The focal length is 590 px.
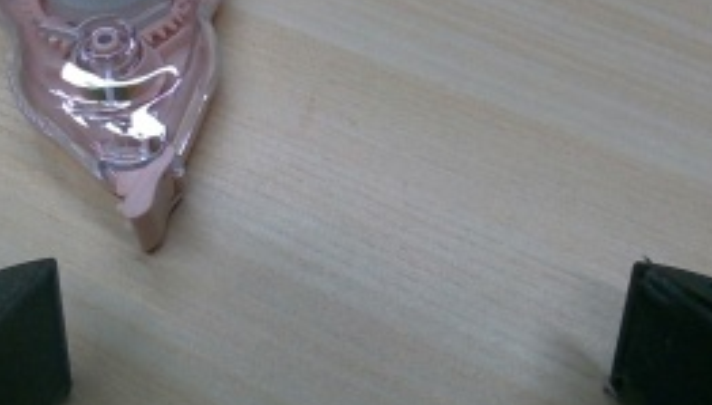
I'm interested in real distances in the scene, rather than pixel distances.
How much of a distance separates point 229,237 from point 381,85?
49 mm

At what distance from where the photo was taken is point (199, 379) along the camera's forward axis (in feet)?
0.312

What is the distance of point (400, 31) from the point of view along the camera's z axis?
0.141m

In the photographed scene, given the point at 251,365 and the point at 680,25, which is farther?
the point at 680,25

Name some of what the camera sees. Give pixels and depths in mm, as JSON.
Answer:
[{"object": "dispenser", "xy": [104, 53], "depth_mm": 113}]

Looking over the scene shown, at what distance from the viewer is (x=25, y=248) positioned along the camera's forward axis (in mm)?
104

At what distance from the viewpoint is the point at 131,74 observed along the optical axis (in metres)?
0.112

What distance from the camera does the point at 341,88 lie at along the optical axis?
0.429ft

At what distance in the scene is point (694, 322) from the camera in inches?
2.94

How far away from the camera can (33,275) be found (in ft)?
0.236

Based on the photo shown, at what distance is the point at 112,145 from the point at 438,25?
0.263 feet

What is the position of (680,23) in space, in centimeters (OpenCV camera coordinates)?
(7.5, -4.2, 15.1)

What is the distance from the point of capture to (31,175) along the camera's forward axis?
0.367 ft

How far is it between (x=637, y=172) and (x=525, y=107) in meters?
0.026

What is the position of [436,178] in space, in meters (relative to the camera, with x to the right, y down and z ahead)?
(0.016, -0.005, 0.121)

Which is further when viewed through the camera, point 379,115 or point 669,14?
point 669,14

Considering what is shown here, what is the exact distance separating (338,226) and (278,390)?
0.108 ft
